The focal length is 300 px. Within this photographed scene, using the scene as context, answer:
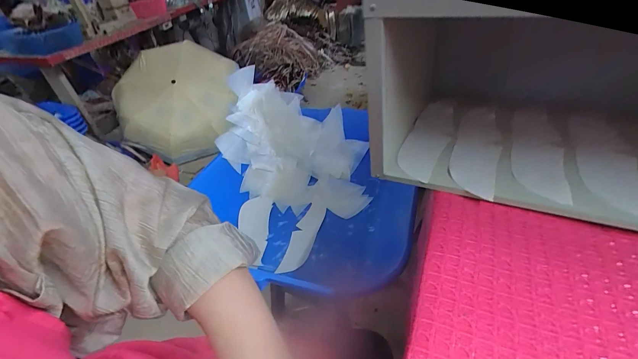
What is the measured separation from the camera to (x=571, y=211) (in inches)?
13.63

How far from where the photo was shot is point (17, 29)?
4.801 feet

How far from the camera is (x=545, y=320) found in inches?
10.46

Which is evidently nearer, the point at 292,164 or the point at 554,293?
the point at 554,293

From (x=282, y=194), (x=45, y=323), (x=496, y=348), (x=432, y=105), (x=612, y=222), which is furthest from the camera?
(x=282, y=194)

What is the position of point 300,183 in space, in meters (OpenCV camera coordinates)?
(-0.058, 0.013, 0.938)

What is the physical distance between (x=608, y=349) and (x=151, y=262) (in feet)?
1.258

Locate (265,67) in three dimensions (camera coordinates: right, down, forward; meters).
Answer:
(-0.494, -1.036, 2.767)

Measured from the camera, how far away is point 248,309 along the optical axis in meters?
0.258

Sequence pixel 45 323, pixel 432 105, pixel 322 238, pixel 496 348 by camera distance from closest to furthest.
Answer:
1. pixel 45 323
2. pixel 496 348
3. pixel 432 105
4. pixel 322 238

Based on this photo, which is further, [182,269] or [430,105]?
[430,105]

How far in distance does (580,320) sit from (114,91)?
9.504ft

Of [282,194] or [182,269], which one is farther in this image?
[282,194]

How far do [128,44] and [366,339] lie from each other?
2.701 m

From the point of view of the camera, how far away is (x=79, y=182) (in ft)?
0.668

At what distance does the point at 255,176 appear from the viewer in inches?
35.95

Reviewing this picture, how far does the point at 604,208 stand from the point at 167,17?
8.341 feet

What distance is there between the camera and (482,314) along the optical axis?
0.275m

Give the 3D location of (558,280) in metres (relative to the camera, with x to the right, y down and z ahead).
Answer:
(0.232, 0.098, 0.291)

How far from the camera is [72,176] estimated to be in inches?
7.91

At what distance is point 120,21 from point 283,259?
2.014m

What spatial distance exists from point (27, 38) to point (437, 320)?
2.108m

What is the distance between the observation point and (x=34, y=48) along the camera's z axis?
146.9cm
